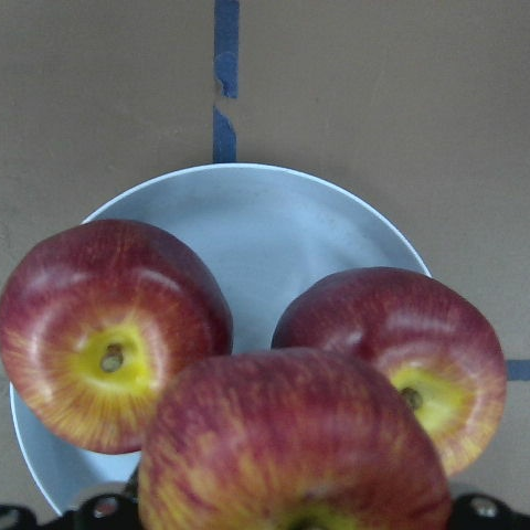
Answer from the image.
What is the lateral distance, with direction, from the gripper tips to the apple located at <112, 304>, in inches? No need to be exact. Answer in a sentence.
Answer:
I'd say 2in to the left.
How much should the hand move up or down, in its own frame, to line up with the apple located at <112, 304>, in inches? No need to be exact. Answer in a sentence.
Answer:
Go 2in up.
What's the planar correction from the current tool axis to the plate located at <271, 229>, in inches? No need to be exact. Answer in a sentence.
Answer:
Move 0in to the right and 3in up.
